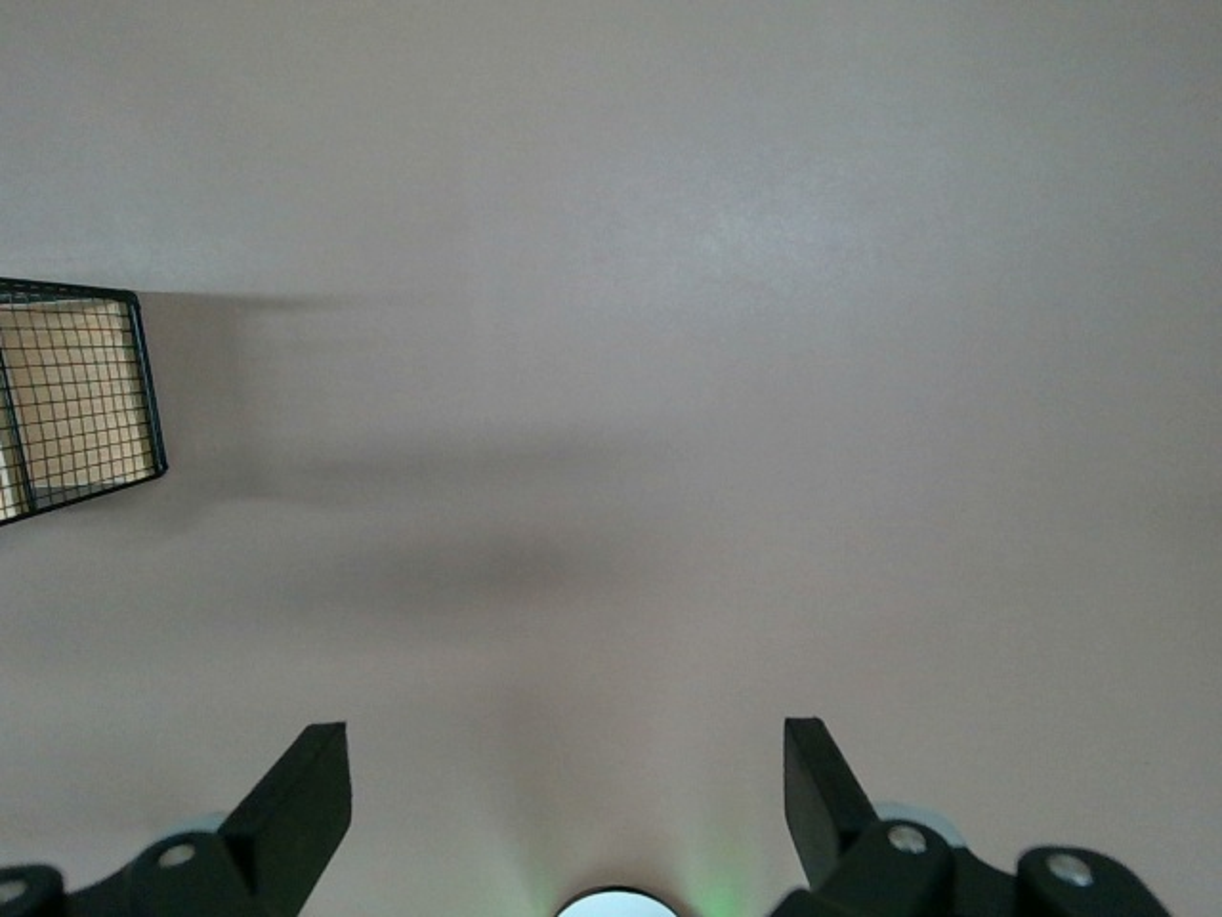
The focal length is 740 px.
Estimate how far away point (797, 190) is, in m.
0.59
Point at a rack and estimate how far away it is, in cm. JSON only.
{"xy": [67, 402], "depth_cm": 53.8}
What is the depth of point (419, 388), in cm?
62.5
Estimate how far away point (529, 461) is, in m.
0.63
